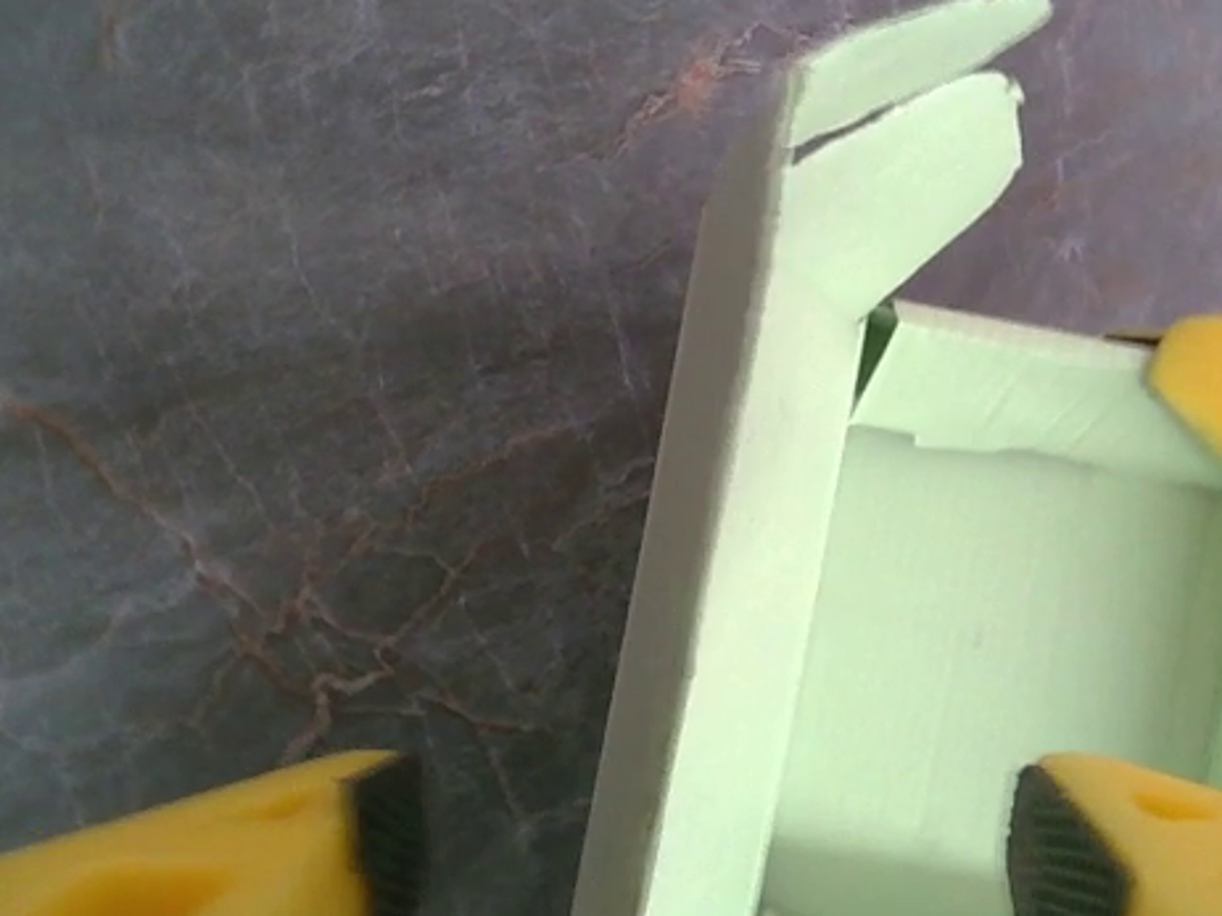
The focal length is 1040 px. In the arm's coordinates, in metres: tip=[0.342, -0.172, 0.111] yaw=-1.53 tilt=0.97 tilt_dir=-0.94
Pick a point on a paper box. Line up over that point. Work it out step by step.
Paper box: at (943, 558)
Where the gripper would land: (226, 657)
Offset right in the picture ≈ 0.124 m
Offset up in the picture ≈ 0.007 m
Picture right, in the arm's axes = (cos(yaw), sin(yaw)) = (cos(-1.53), sin(-1.53)) = (0.041, -0.999)
Picture up, in the arm's axes = (-sin(yaw), cos(yaw)) = (0.999, 0.041)
Move = offset right × picture right + offset up × picture up = 0.124 × (0.041, -0.999) + 0.007 × (0.999, 0.041) = (0.012, -0.124) m
Target = tip + move = (0.342, -0.172) + (0.012, -0.124) = (0.354, -0.296) m
Length of the move = √(0.012² + (-0.124)²) = 0.125 m
Lined up to begin with (within 0.02 m)? 0.125 ≥ 0.02, so no
